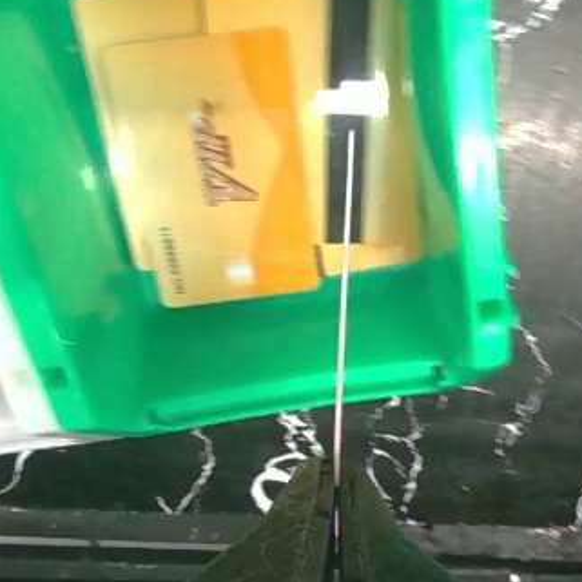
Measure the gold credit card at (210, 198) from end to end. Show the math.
Actual size ≈ 8.4 cm
Endpoints: (190, 36), (224, 300)
Size in pixels = √((224 - 190)² + (300 - 36)²) = 266 px
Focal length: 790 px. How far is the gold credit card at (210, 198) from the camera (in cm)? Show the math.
Distance from the camera = focal length × actual size / size in pixels = 790 × 8.4 / 266 = 24.9 cm
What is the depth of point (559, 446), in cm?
32.5
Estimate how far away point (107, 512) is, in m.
0.335
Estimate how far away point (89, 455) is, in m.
0.318
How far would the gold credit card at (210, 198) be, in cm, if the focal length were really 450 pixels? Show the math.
Distance from the camera = focal length × actual size / size in pixels = 450 × 8.4 / 266 = 14.2 cm
